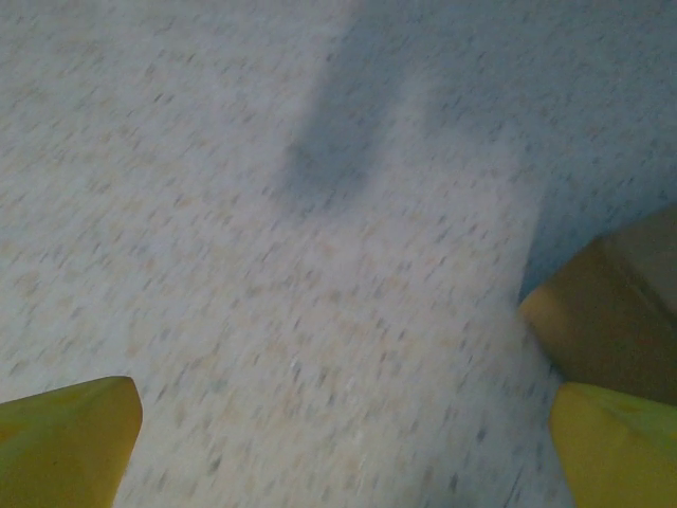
Question: how far is it the surface at (497, 359) to the surface at (128, 420)
Round it. Reply in plain English.
Answer: I'd say 13cm.

Question: how far is it the surface at (613, 37) to the surface at (342, 256)
Round it. Reply in plain English.
Answer: I'd say 25cm.

Question: how far is it the surface at (664, 258) to the surface at (543, 161)
Round it. Reply in plain English.
Answer: I'd say 11cm.

Question: Can you tell me whether the surface at (613, 37) or the surface at (497, 359) is closer to the camera? Reply in plain English.
Answer: The surface at (497, 359), I think.

Question: The surface at (342, 256) — depth? Round it. Reply in plain English.
Answer: The surface at (342, 256) sits about 18cm away.

Question: Looking at this photo, what's the depth of the surface at (230, 283)? Round it. Reply in plain English.
Answer: The camera is 17cm from the surface at (230, 283).

Question: Where along the depth axis is the surface at (664, 258), counting from the camera? Round it. Reply in plain English.
Answer: Somewhere near 12cm.

Question: The surface at (543, 161) and the surface at (128, 420): which one is nearer to the camera? Reply in plain English.
Answer: That's the surface at (128, 420).

